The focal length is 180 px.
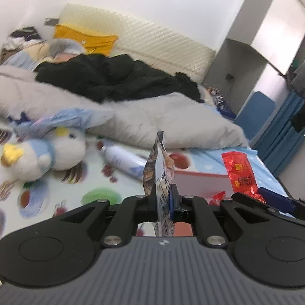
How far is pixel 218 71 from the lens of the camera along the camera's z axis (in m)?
1.970

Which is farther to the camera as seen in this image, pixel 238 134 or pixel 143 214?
pixel 238 134

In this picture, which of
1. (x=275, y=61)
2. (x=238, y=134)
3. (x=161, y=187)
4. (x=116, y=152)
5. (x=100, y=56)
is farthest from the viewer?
(x=275, y=61)

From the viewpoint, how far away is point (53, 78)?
0.631m

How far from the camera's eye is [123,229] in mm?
69

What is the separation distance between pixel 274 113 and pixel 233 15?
1.516 meters

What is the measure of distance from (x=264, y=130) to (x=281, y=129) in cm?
28.1

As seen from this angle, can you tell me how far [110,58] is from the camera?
808 mm

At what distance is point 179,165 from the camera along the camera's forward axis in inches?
26.50

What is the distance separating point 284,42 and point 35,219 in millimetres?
2506

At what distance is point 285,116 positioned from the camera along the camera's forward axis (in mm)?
1947

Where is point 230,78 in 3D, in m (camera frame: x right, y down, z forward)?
(1.031, -0.990, 2.014)

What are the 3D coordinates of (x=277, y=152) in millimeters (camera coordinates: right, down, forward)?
(1773, 15, 2031)

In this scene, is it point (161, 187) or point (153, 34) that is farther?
point (153, 34)

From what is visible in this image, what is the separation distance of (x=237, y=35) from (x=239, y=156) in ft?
6.715

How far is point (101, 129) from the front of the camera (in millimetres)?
602

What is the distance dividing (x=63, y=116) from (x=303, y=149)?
2.672m

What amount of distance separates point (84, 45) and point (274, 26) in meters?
2.005

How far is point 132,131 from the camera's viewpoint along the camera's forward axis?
2.056 ft

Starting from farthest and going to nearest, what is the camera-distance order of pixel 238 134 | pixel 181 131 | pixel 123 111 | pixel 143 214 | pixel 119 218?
pixel 238 134 → pixel 181 131 → pixel 123 111 → pixel 143 214 → pixel 119 218

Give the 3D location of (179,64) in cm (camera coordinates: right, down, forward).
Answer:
(30.5, -101.4, 181.8)

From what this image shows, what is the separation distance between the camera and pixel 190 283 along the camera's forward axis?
3.9 centimetres

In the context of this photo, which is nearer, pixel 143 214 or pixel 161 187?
pixel 143 214
